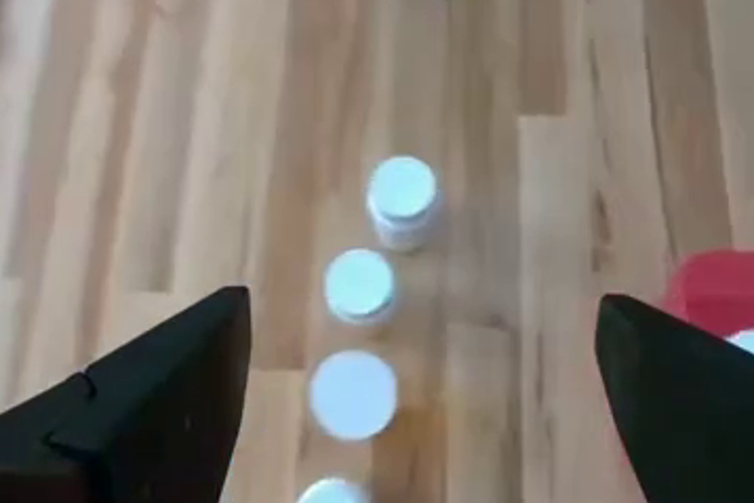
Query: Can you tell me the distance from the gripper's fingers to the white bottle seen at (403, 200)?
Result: 26.7 cm.
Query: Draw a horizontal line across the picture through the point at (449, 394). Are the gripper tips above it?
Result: Yes.
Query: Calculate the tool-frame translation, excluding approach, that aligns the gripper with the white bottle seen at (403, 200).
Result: 0.5 cm right / 6.8 cm down.
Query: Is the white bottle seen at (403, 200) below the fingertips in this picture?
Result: No.
